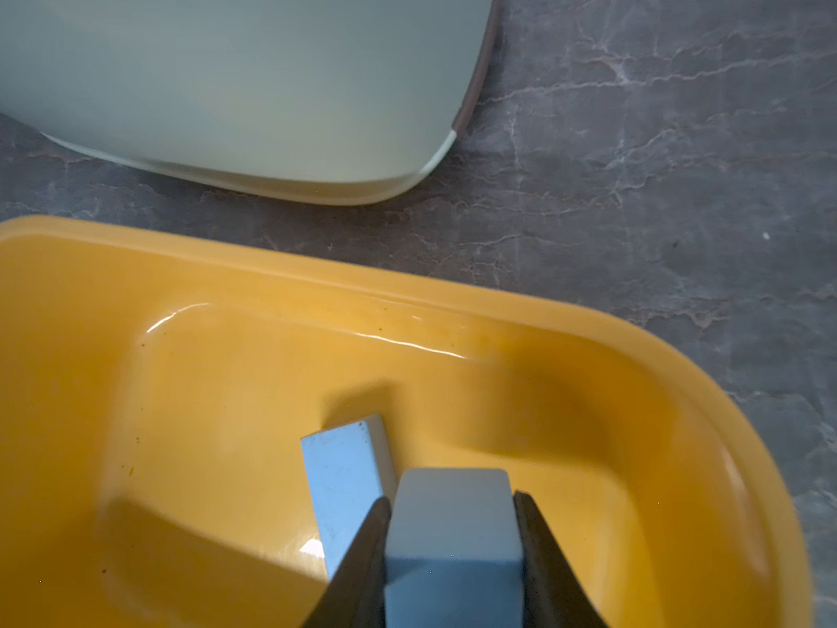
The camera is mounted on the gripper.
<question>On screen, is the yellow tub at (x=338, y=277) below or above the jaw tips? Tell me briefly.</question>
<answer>The yellow tub at (x=338, y=277) appears above the jaw tips in the picture.</answer>
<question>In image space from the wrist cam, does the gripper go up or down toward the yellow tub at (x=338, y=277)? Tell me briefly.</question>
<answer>Up, in the image.</answer>
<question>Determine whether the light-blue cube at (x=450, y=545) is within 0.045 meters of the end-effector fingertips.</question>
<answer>yep</answer>
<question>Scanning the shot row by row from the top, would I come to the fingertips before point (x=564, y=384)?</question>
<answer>Nope.</answer>
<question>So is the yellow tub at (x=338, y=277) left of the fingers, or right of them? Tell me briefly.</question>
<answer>Left!</answer>
